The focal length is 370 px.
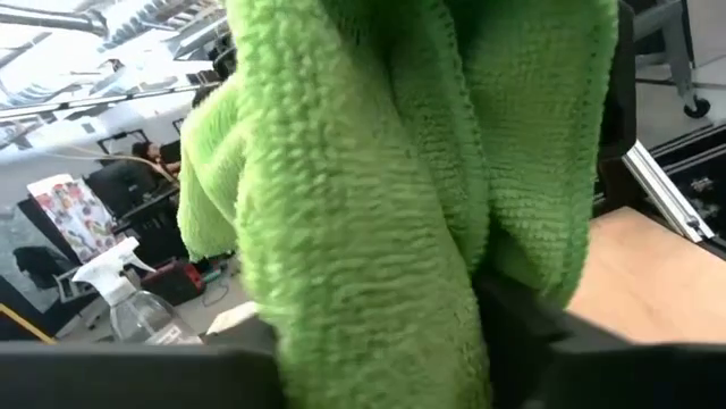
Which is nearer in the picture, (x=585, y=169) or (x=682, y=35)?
(x=585, y=169)

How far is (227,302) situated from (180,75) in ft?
10.56

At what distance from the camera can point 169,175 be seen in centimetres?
409.8

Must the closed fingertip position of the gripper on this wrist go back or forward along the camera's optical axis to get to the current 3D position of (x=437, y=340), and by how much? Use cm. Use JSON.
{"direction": "back", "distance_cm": 3.6}

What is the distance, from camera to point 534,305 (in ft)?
0.23

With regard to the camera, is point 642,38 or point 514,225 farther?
point 642,38

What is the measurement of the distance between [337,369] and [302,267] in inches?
0.76

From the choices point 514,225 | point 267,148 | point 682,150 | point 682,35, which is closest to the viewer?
point 267,148

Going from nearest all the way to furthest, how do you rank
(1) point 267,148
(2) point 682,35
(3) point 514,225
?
1. (1) point 267,148
2. (3) point 514,225
3. (2) point 682,35

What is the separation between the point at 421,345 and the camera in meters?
0.07

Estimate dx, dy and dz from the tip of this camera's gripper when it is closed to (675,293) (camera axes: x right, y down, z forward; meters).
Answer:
(0.277, 0.060, 0.227)

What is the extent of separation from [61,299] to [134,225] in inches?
59.74

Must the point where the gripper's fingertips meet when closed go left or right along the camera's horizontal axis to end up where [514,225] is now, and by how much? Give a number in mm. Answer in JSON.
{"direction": "right", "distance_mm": 27}

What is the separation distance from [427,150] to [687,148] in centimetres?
58.2

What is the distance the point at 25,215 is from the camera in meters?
4.20

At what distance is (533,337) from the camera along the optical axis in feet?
0.21

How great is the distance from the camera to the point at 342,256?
6.7 centimetres

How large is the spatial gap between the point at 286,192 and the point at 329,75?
0.90 inches

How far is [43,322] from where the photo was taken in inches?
162.16

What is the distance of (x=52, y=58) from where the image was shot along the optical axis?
12.948ft

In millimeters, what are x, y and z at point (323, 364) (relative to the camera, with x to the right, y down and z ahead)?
(-7, 28, 65)

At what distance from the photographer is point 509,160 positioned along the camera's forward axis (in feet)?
0.30

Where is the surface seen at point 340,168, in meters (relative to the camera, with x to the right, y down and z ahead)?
(-0.005, -0.007, 0.068)

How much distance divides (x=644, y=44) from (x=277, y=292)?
3028mm

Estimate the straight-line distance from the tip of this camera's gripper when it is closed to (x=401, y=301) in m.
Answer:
0.04

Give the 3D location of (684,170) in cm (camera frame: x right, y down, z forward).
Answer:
(40.3, -4.7, 45.9)

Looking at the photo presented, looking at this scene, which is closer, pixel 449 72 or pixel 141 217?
pixel 449 72
